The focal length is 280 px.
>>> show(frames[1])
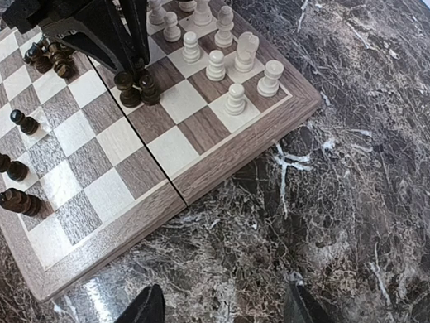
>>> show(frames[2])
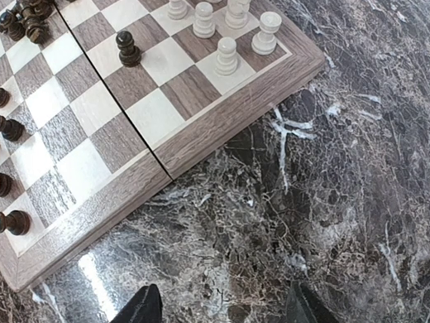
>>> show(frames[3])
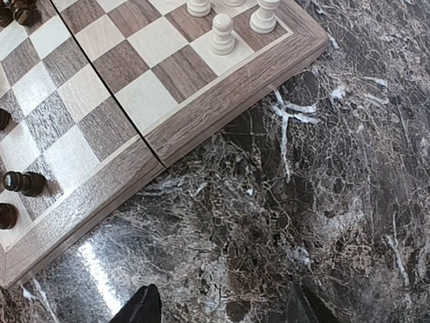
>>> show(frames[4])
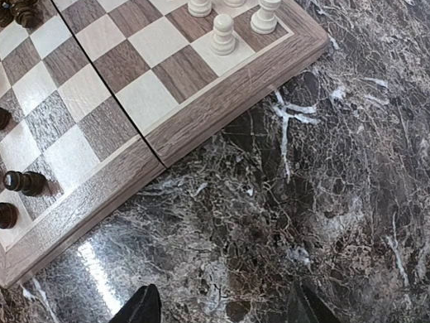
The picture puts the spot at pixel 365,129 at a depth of 19 cm.
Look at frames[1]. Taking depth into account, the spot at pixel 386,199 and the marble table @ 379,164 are 3 cm apart.
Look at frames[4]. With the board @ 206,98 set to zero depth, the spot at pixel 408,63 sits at 4 cm.
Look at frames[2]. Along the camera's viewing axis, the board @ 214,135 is 18 cm out.
